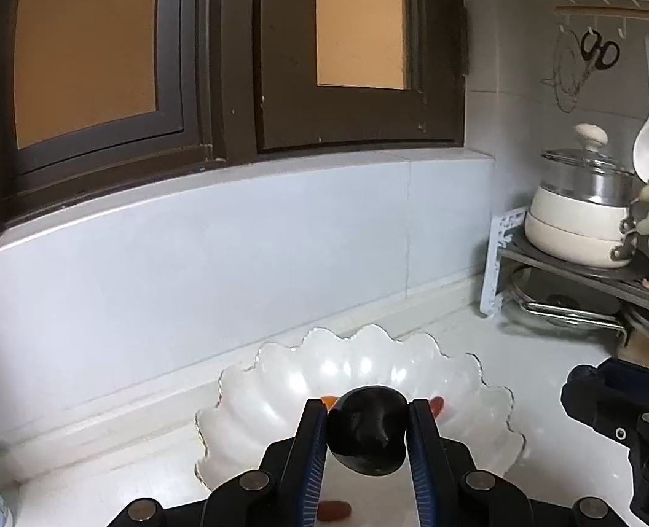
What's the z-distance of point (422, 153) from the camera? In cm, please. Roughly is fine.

About 52 cm.

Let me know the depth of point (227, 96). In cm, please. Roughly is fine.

About 40 cm.

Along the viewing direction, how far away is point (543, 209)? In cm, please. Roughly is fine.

About 45 cm.

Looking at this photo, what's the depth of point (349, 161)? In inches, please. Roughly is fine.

About 17 in.

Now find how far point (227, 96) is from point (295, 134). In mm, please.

About 98 mm.

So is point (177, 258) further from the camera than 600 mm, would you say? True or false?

False.

